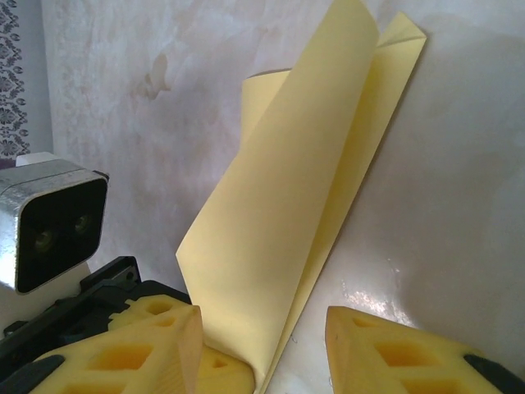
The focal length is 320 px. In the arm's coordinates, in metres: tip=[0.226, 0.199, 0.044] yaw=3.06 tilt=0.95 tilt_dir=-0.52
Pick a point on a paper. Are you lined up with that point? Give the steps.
Paper: at (252, 300)
Where the gripper would land if lowered straight down: (339, 293)
Offset right in the picture ≈ -0.020 m
Offset up in the picture ≈ -0.003 m
Picture right, in the arm's axes = (cos(yaw), sin(yaw)) = (cos(3.06), sin(3.06)) = (-0.997, 0.082)
Picture up, in the arm's axes = (-sin(yaw), cos(yaw)) = (-0.082, -0.997)
Move = offset right * picture right + offset up * picture up = -0.020 * (-0.997, 0.082) + (-0.003) * (-0.082, -0.997) = (0.020, 0.001) m
Goal = tip + move = (0.226, 0.199) + (0.020, 0.001) = (0.246, 0.200) m
Length of the move = sqrt(0.020^2 + 0.001^2) = 0.02002 m
Lined up (within 0.02 m)? 0.02002 >= 0.02, so no
